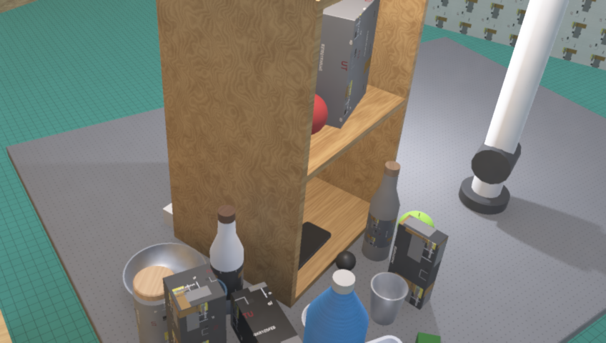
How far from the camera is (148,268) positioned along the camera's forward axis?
3.169 ft

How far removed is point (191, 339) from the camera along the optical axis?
2.884 ft

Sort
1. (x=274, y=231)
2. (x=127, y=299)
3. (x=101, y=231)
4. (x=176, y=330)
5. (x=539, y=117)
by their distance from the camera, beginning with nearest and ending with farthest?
(x=176, y=330), (x=274, y=231), (x=127, y=299), (x=101, y=231), (x=539, y=117)

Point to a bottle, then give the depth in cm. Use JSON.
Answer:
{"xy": [382, 216], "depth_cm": 116.1}

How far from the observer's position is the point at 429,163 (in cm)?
154.6

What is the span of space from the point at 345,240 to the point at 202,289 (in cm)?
46.3

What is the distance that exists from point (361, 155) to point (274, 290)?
38.2 centimetres

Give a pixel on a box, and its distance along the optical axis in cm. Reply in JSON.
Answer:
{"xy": [417, 258], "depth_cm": 107.9}

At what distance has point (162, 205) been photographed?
4.364ft

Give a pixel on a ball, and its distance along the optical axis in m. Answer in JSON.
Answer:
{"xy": [345, 261], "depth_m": 1.177}

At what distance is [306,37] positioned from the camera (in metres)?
0.795

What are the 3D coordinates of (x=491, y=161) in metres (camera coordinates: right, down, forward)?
(0.428, -0.024, 1.315)

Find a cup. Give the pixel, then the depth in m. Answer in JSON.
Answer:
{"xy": [387, 289], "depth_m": 1.113}

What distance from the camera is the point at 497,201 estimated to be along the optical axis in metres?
1.379

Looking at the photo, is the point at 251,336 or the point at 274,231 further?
the point at 274,231

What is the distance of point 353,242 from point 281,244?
275mm

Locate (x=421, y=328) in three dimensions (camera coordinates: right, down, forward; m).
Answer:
(0.226, 0.298, 1.099)

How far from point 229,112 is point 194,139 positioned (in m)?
0.126

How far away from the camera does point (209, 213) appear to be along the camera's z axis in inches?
44.47

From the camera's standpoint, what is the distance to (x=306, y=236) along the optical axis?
4.096 feet

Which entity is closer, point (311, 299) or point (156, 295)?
point (156, 295)
